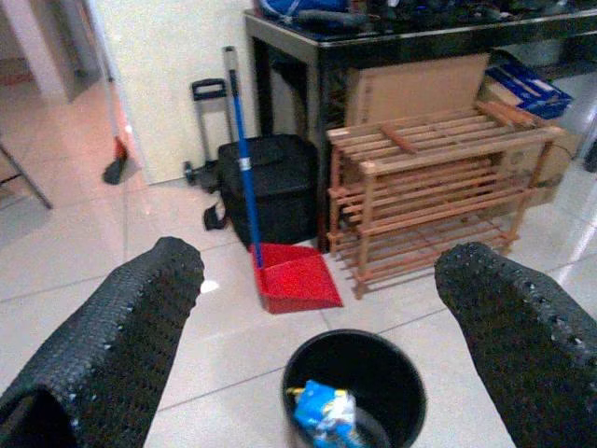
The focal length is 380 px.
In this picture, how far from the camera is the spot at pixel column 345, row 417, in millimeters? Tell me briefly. The range from the camera to the spot at pixel column 345, row 417 is 661 mm.
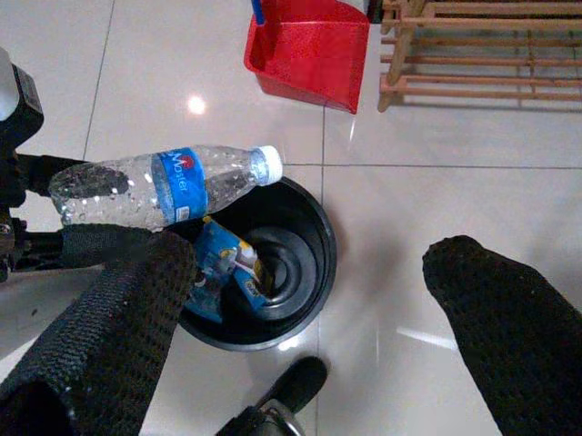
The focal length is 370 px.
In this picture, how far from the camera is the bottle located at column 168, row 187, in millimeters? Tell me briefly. The range from the camera to the bottle located at column 168, row 187 is 229 mm.
